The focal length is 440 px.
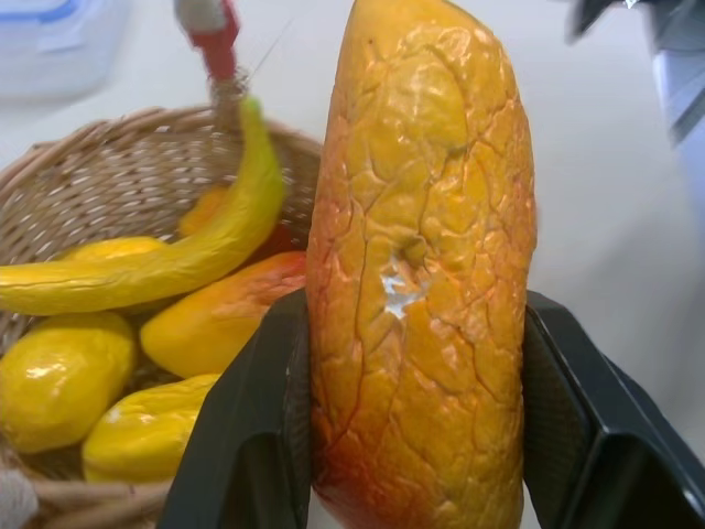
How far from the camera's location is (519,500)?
6.9 centimetres

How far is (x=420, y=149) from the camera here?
0.07 m

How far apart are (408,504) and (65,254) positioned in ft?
0.73

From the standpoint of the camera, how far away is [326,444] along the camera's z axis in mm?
69

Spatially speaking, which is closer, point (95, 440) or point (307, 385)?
point (307, 385)

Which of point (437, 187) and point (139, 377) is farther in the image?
point (139, 377)

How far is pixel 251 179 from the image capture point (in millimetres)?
200

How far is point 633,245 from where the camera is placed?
29.9 centimetres

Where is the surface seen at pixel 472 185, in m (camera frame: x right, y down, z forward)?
(0.019, -0.013, 0.069)

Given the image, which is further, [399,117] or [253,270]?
[253,270]

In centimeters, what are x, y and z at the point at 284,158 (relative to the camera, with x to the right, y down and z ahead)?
(-3.4, -5.5, 21.8)

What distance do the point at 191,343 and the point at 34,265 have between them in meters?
0.08

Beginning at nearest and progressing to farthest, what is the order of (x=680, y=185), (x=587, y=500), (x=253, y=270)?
(x=587, y=500), (x=253, y=270), (x=680, y=185)

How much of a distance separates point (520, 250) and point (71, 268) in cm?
19.7

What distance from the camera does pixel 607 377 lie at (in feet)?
0.20

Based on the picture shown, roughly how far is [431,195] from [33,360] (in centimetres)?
18.9

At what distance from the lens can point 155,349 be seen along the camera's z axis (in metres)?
0.20

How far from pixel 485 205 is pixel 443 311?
0.74 inches

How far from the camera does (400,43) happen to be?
73 millimetres

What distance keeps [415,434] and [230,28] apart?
0.17m

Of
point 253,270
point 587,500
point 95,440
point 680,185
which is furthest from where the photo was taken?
point 680,185

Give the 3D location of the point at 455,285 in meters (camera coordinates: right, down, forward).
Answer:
(0.015, 0.003, 0.065)

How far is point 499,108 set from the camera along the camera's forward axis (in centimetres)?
7.4
